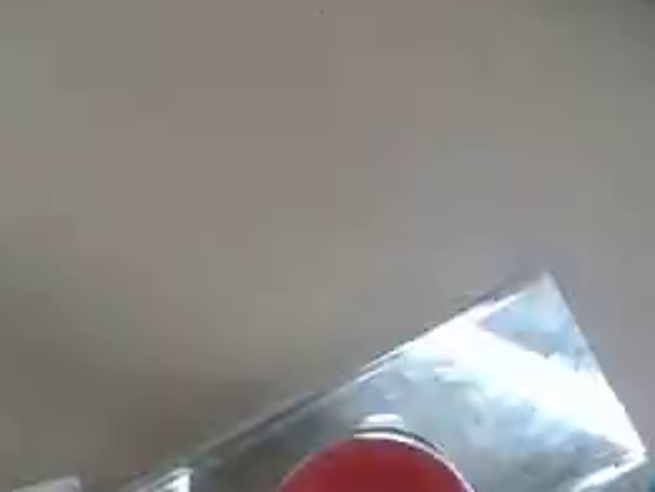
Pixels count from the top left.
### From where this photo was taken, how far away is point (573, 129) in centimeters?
48.3 centimeters

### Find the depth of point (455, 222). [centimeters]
48.1 centimeters

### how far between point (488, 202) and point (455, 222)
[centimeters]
1.9 centimeters

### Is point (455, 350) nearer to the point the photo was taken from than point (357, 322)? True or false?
true

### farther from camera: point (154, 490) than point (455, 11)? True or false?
false

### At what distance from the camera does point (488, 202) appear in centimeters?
48.1 centimeters

